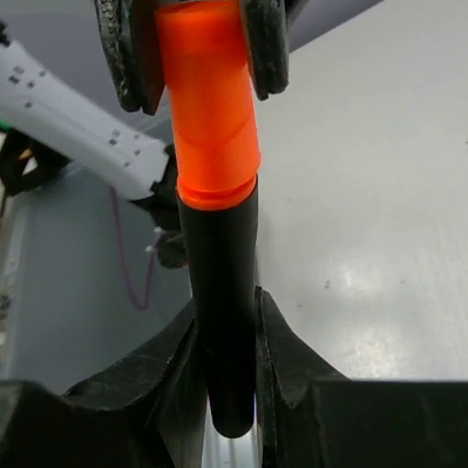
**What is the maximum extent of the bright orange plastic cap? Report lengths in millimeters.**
roughly 38 mm

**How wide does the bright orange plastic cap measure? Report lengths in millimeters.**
roughly 14 mm

